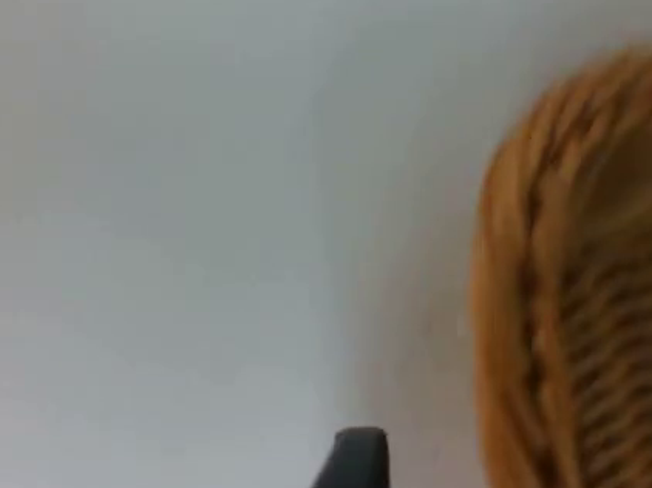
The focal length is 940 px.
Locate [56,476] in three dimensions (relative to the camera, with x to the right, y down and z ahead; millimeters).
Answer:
(-57, 50, 209)

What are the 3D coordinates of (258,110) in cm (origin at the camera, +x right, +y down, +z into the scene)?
(-1.5, -3.0, 21.5)

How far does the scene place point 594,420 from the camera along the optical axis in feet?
0.706

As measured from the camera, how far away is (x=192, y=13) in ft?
0.694

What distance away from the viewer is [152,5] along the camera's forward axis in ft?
0.688

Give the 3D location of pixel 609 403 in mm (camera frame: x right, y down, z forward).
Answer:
(65, 37, 216)

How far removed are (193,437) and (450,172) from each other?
0.278ft

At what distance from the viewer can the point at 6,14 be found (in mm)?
204

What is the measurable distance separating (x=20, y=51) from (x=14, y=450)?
0.276ft

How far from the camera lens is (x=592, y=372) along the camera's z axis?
0.705 ft

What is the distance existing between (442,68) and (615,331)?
0.242ft

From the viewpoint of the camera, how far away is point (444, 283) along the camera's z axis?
224 mm

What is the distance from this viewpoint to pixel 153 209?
0.211 metres

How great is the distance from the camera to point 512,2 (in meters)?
0.226

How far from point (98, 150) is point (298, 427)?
0.250 ft

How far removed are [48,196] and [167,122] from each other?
3.0cm

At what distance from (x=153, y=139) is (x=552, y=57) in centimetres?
9.7

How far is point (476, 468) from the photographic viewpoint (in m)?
0.224
